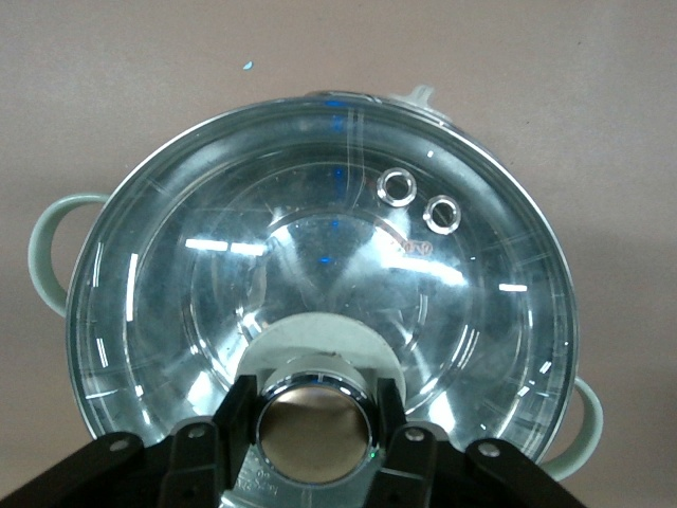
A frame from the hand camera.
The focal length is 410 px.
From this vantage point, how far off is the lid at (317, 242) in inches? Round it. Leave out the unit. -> 8
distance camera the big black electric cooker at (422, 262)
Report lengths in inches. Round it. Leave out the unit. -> No big black electric cooker in view
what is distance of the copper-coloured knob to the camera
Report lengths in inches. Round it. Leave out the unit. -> 5
